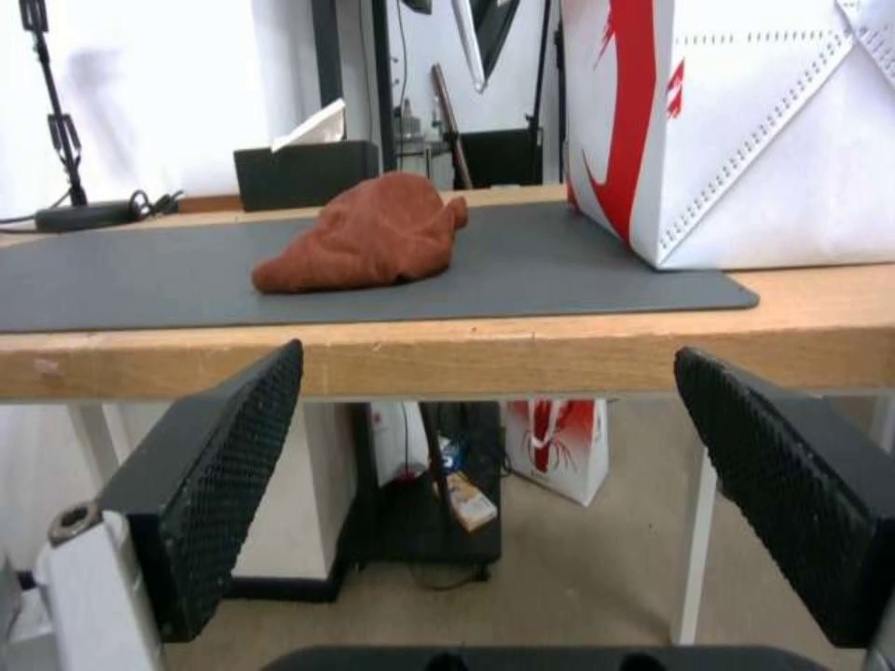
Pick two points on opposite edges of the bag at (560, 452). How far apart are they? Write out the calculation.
Real span ~ 31.4 cm
Endpoints: (507, 452), (607, 452)
Apparent span = 607 - 507 = 100 px
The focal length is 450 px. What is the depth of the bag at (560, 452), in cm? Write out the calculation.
Depth = focal length * real span / apparent span = 450 * 31.4 / 100 = 141.3 cm
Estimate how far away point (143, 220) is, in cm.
81.5
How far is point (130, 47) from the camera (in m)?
0.870
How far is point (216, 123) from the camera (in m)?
0.890
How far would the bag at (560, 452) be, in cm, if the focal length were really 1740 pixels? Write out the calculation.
Depth = focal length * real span / apparent span = 1740 * 31.4 / 100 = 546.4 cm
